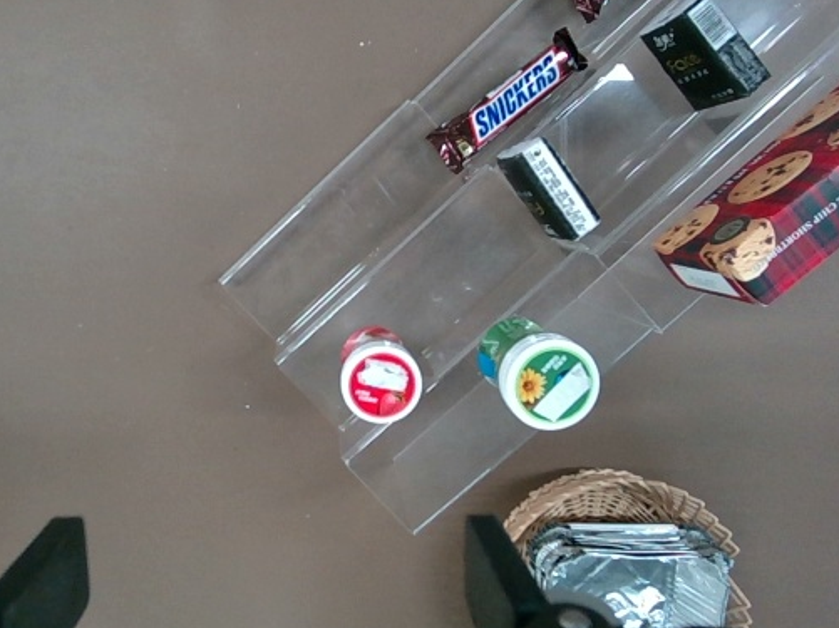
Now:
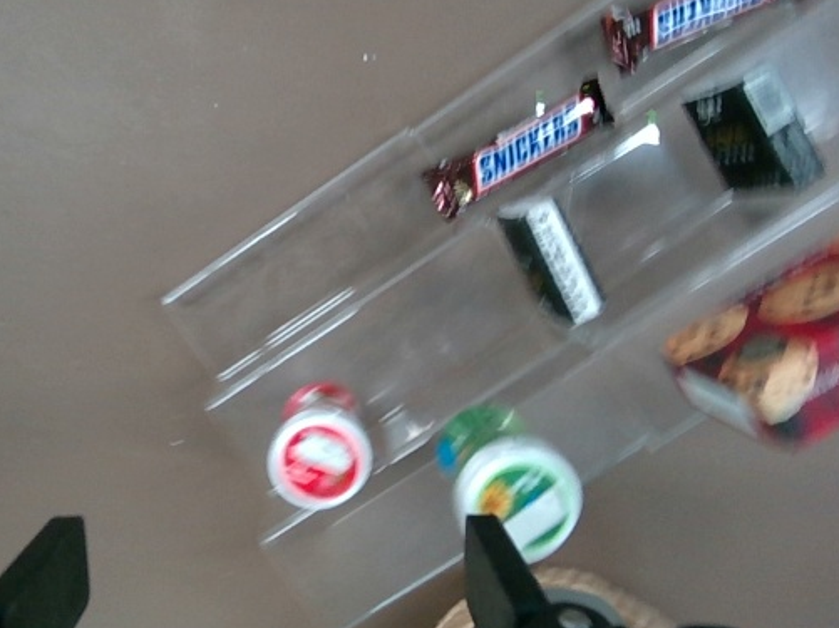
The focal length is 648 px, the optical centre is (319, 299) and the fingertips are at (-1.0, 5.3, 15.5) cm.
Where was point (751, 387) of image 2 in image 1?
[726, 254]
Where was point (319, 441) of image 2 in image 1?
[379, 365]
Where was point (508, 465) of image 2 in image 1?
[538, 351]
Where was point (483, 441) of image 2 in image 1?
[514, 340]
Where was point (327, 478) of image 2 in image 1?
[392, 394]
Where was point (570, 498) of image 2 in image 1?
[592, 370]
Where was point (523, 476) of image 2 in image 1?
[552, 357]
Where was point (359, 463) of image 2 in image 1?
[415, 379]
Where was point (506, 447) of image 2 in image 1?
[534, 339]
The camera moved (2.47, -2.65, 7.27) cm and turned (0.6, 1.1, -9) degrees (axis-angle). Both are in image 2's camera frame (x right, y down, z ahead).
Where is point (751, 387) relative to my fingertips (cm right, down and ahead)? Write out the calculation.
Same point in image 1: (726, 254)
Lens distortion: small
With the camera's turn undone = (726, 254) rotated by (-0.6, -1.1, 9) degrees = (710, 324)
Disparity in y = 324 - 387 = -63 px
Pixels from centre = 324 - 299 = 25 px
Depth = (focal length * move down - pixels from centre * move ahead) / disparity = (648 * (-2.65) - 25 * 7.27) / (-63) = (-1717.2 - 181.75) / (-63) = -1898.95 / (-63) = 30.1 cm
Right of the camera: about 20.3 cm
Down from the camera: about 4.2 cm
From the fingertips = (right, down, depth) - fingertips = (20.3, 4.2, 30.1) - (-1.0, 5.3, 15.5) = (21.3, -1.1, 14.6) cm
Between the fingers? no
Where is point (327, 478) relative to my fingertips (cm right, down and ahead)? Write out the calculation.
Same point in image 1: (392, 394)
Lens distortion: small
With the camera's turn undone = (392, 394) rotated by (-0.6, -1.1, 9) degrees = (363, 410)
Disparity in y = 410 - 478 = -68 px
Pixels from centre = 410 - 299 = 111 px
Depth = (focal length * move down - pixels from centre * move ahead) / disparity = (648 * (-2.65) - 111 * 7.27) / (-68) = (-1717.2 - 806.97) / (-68) = -2524.17 / (-68) = 37.1 cm
Right of the camera = (x - centre x) * depth / focal length = (327 - 319) * 37.1 / 648 = 0.5 cm
Down from the camera = (y - centre y) * depth / focal length = (478 - 299) * 37.1 / 648 = 10.2 cm
From the fingertips = (right, down, depth) - fingertips = (0.5, 10.2, 37.1) - (-1.0, 5.3, 15.5) = (1.5, 4.9, 21.6) cm
Between the fingers? no
